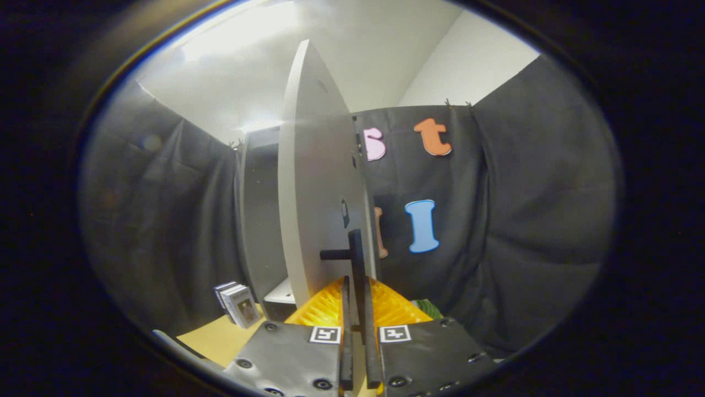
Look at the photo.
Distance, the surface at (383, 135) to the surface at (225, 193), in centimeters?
102.4 centimeters
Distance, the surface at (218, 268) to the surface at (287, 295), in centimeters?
62.9 centimeters
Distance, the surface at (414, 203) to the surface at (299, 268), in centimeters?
80.3 centimeters
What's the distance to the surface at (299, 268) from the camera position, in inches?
Approximately 4.6 inches.
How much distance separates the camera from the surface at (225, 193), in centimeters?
That's 90.8 centimeters.
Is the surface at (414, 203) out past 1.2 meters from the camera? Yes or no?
No
